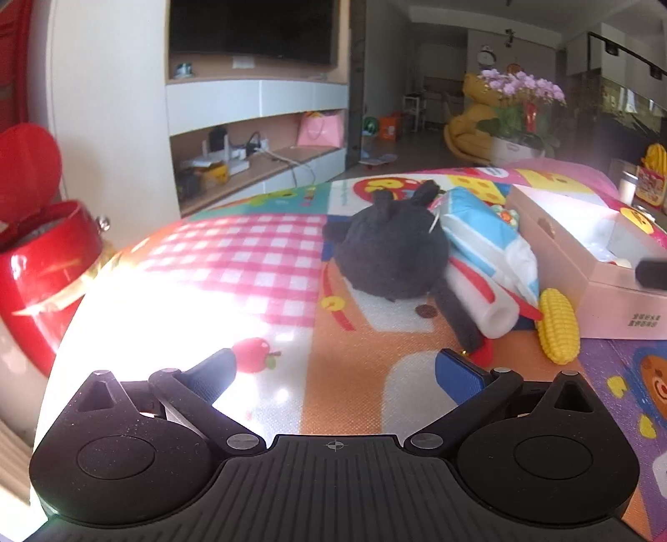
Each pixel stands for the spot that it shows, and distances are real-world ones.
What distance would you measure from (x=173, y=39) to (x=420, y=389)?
4.364 feet

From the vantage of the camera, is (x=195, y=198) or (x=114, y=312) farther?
(x=195, y=198)

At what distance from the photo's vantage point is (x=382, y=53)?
3.382 metres

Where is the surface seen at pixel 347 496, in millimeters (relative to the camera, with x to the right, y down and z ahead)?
(2, 39, 45)

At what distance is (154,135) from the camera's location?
0.841 meters

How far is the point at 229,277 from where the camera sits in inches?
9.71

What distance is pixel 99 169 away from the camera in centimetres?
69.4

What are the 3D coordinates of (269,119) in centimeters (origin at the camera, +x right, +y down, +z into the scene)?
(-42.3, -102.1, 183.7)

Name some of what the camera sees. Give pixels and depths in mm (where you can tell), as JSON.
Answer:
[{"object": "red lidded pot", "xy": [46, 259]}, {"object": "blue-and-white tissue pack", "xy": [486, 238], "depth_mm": 203}, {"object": "yellow toy corn", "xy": [559, 325], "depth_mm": 173}, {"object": "colourful play mat", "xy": [250, 259], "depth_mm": 271}, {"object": "flower pot", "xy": [521, 109], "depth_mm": 999}, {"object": "open pink box", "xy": [584, 259], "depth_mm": 175}]

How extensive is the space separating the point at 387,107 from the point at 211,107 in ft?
12.445

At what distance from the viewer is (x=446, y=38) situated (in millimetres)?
4193

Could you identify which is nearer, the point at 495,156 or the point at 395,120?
the point at 495,156

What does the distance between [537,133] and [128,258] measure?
142.8 cm

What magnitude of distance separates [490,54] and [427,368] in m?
6.007

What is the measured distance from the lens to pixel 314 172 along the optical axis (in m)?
1.930

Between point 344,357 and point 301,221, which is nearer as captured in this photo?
point 344,357

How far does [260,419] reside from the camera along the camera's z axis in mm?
147

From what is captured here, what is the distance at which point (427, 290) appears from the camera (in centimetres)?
20.4
